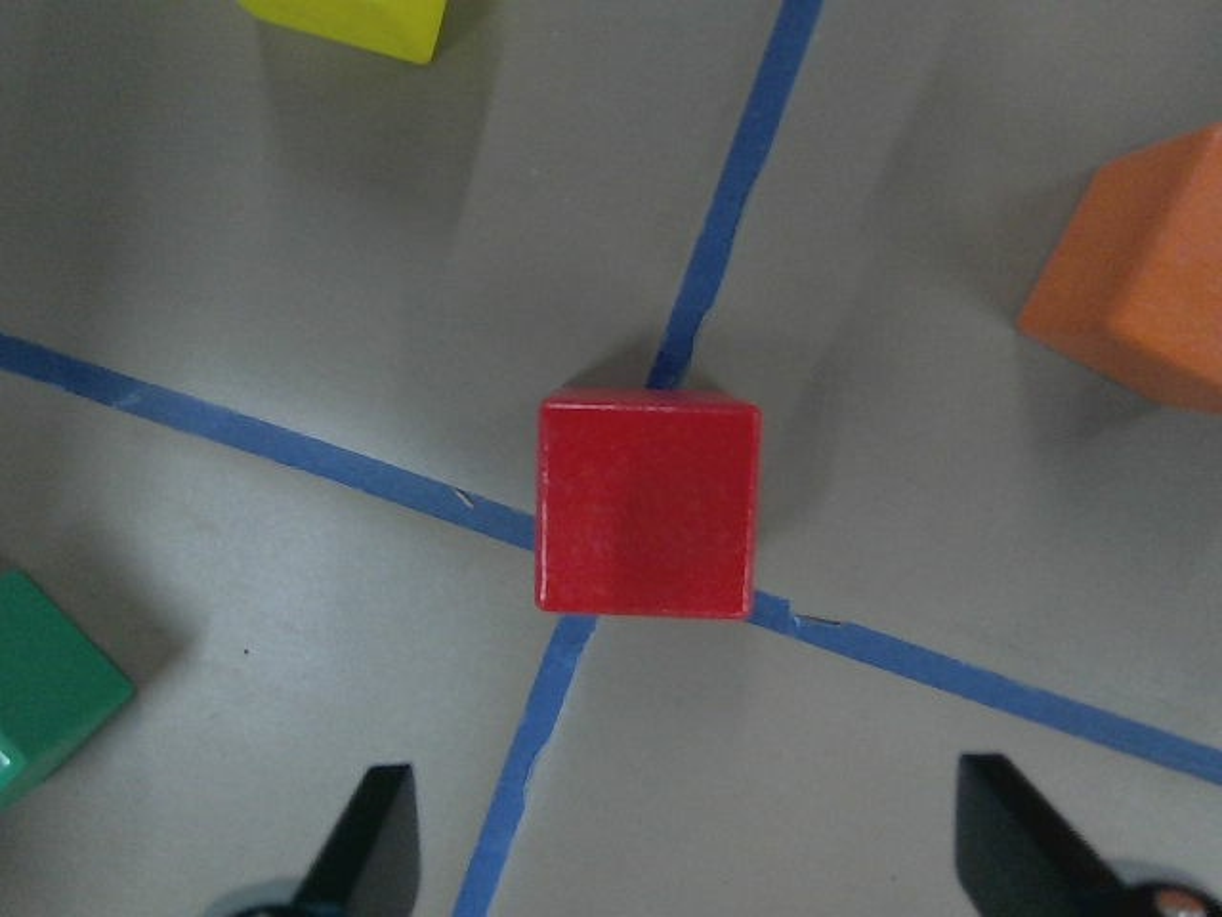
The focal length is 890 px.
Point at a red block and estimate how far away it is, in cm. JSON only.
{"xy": [646, 472], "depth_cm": 19.7}
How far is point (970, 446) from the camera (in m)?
0.244
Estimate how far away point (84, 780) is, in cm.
26.1
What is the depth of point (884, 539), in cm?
24.8
